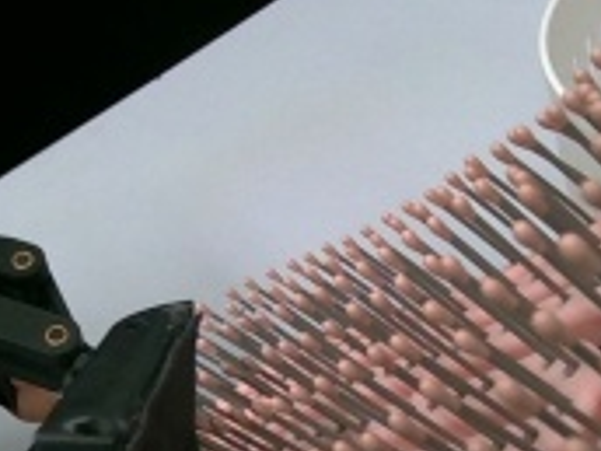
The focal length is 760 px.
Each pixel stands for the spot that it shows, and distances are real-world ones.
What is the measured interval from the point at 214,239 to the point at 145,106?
14.8cm

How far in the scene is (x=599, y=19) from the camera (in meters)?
0.20

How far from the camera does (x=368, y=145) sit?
34.7 centimetres

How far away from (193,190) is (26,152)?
0.72 m

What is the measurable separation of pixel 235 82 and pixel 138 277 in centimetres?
14.6

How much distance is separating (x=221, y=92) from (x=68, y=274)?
0.14 metres

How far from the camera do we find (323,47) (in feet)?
1.40

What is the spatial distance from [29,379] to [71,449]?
11.2 centimetres

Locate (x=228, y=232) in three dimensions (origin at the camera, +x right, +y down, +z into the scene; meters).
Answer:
(-0.032, 0.004, 0.340)

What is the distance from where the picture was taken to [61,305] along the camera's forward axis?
17.6 centimetres

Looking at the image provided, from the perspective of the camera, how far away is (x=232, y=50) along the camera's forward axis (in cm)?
46.6

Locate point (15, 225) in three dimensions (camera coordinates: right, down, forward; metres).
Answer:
(-0.153, 0.001, 0.412)

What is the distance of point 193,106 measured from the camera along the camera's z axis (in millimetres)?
435

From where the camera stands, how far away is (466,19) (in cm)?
39.4

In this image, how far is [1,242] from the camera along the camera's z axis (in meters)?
0.17

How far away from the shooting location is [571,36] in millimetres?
194

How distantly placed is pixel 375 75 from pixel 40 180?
7.82 inches

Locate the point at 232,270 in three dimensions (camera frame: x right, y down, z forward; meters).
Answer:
(-0.029, 0.020, 0.320)
